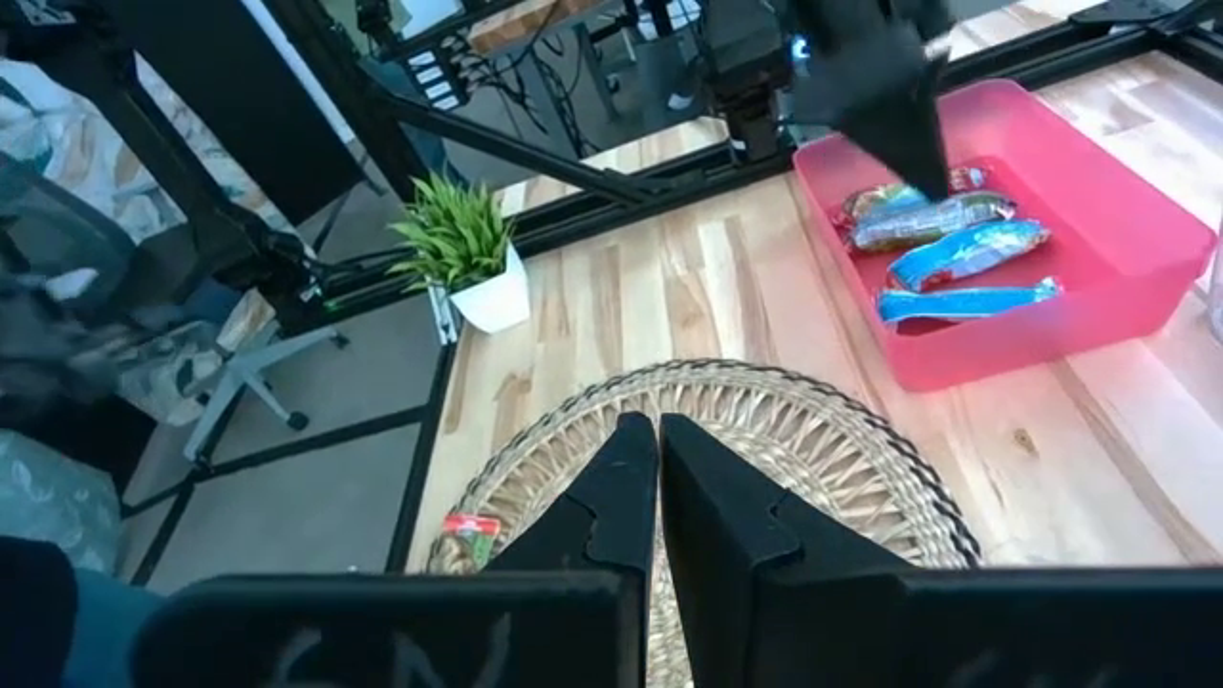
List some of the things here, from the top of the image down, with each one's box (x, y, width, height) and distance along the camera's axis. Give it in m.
pink plastic bin: [793, 80, 422, 312], 0.418 m
green potted plant: [390, 176, 139, 157], 0.572 m
blue candy wrapper: [889, 220, 160, 72], 0.460 m
blue candy wrapper: [877, 277, 184, 46], 0.448 m
gray office chair: [118, 290, 230, 176], 2.272 m
round woven placemat: [428, 359, 552, 329], 0.420 m
red green candy packet: [443, 514, 58, 54], 0.462 m

